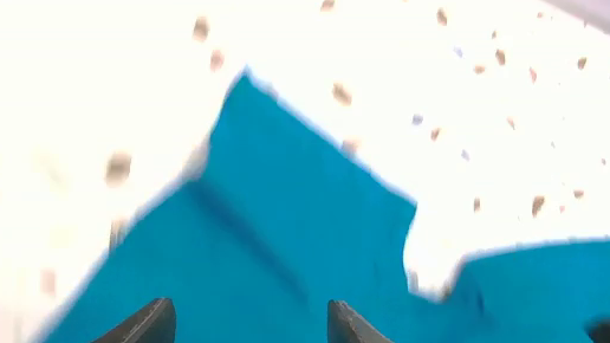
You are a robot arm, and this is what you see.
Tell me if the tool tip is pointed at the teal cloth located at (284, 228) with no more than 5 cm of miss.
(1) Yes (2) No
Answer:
(2)
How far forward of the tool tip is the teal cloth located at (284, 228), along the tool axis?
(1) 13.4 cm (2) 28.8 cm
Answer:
(1)
